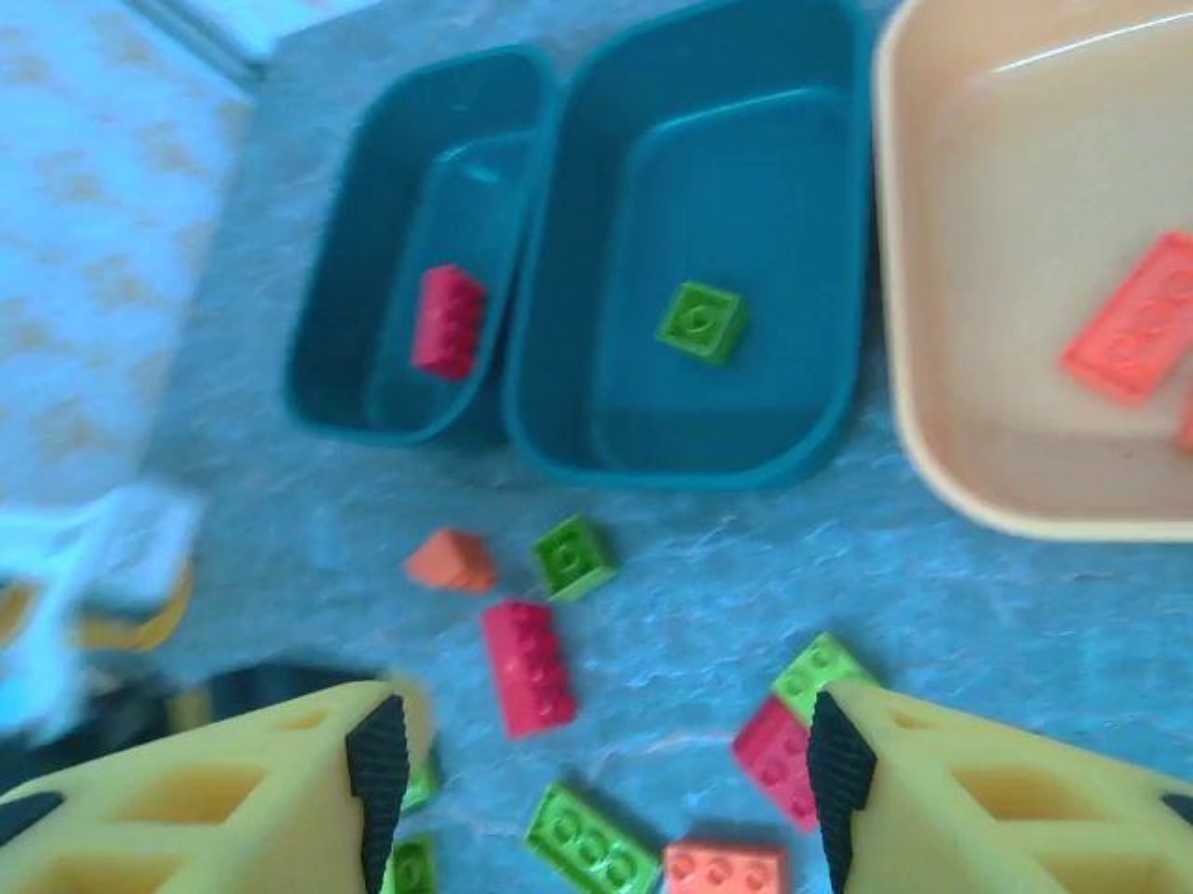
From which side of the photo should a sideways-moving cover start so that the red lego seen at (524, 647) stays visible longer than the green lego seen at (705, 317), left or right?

right

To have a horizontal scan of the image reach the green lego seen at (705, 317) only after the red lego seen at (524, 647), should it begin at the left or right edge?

left

